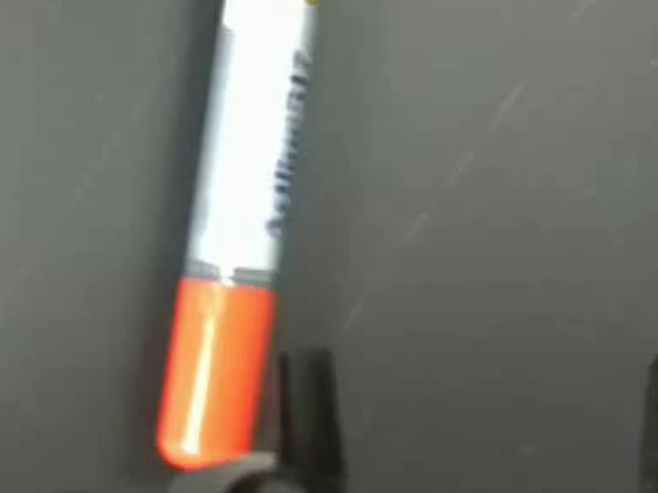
(1) How far is the marker from me, looking through this camera, in cm? Leave out the unit. Not visible? Then just say "NOT_FOUND".
Solution: 23.8
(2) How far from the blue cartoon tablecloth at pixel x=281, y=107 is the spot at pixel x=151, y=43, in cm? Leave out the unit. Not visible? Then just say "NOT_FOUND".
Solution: NOT_FOUND
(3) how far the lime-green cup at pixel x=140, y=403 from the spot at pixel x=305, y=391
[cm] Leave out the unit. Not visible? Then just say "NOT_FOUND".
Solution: NOT_FOUND
